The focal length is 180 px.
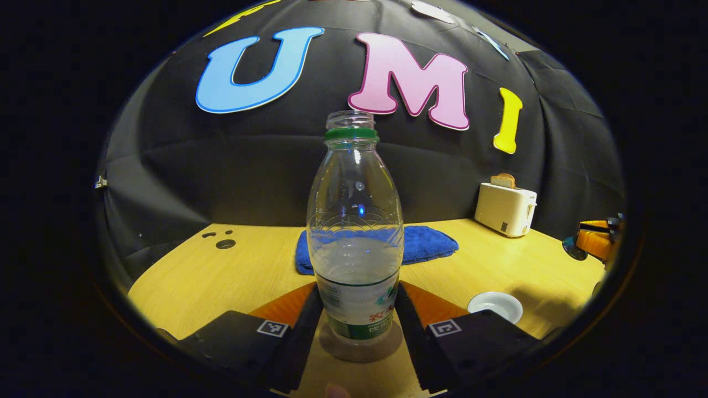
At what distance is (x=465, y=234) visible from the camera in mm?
426

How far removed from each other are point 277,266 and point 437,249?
31.0cm

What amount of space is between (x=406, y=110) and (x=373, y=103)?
79mm

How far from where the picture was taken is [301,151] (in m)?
0.347

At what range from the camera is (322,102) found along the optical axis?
306 mm

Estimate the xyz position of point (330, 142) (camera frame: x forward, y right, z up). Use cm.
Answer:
(8.9, -1.4, 3.5)

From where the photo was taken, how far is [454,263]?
0.298 metres

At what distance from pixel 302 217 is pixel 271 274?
0.647 feet

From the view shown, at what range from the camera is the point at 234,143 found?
0.304 meters

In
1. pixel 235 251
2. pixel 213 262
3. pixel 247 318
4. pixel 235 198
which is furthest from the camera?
pixel 235 198

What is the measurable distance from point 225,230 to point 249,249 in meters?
0.144

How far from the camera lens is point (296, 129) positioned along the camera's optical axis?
32.2 cm

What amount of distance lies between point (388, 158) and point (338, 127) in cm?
32.3

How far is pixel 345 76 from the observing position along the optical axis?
286mm

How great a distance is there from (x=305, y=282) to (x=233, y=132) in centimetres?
37.1

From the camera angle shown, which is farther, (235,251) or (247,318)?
(235,251)

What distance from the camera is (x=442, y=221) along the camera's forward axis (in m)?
0.515

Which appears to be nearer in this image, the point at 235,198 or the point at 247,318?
the point at 247,318

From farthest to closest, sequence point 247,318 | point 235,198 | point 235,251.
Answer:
point 235,198 > point 235,251 > point 247,318

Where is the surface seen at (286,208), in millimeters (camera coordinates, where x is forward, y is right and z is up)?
(407, -172, -17)

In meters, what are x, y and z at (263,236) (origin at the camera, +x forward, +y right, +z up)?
(0.392, -0.233, -0.095)

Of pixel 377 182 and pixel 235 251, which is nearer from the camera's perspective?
pixel 377 182

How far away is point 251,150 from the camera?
1.056 ft
